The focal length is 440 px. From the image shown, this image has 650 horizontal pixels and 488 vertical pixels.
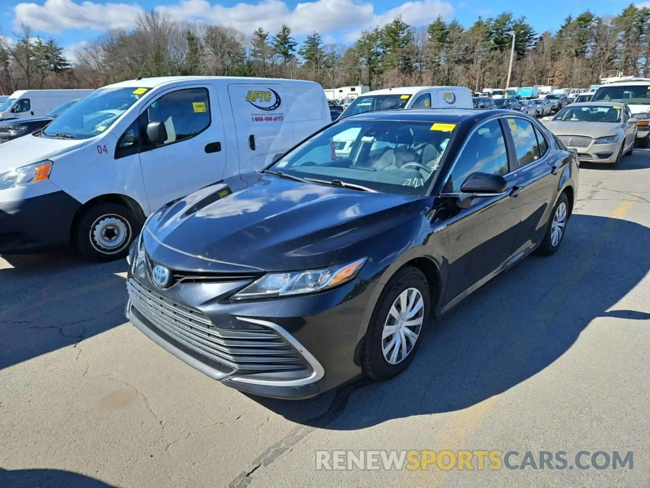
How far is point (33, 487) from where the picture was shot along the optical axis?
2.08 metres

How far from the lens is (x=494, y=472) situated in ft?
7.22

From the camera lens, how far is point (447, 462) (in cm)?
226

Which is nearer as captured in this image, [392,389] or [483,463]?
[483,463]

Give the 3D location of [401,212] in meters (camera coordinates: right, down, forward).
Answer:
(0.48, -0.20, 2.74)

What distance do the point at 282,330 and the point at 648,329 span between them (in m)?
3.08

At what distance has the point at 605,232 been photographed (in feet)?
19.1

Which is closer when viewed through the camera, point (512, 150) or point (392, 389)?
point (392, 389)

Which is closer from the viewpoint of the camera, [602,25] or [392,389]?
[392,389]

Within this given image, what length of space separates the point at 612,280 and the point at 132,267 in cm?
442

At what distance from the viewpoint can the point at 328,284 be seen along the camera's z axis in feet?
7.41

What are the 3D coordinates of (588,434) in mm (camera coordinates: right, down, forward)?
(1459, 1054, 2416)

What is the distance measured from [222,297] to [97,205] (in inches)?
123

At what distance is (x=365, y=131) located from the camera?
3789 millimetres

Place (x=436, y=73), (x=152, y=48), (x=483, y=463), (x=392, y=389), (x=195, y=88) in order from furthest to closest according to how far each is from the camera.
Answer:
(x=436, y=73)
(x=152, y=48)
(x=195, y=88)
(x=392, y=389)
(x=483, y=463)

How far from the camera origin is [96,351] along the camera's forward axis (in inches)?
125

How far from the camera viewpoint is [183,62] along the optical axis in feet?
204

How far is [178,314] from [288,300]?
665 millimetres

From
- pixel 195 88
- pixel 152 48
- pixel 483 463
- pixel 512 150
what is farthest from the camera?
pixel 152 48

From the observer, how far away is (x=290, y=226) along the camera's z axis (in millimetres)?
2578

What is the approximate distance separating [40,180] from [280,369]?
338 centimetres

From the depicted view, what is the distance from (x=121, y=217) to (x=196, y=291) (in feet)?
9.93

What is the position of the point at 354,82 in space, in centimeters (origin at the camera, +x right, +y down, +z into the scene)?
(518, -2824, 7638)
